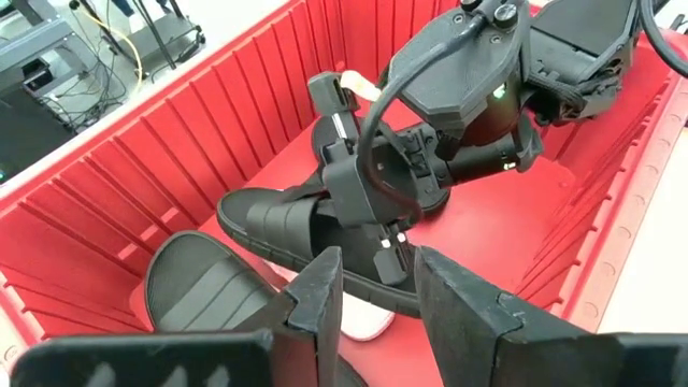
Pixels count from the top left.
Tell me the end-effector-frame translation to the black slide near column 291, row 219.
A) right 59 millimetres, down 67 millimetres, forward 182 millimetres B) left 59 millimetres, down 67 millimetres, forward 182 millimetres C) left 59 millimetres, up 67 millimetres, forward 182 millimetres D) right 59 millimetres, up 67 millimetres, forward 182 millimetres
B) left 59 millimetres, down 67 millimetres, forward 182 millimetres
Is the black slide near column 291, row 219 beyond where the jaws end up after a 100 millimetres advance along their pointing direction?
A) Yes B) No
A) Yes
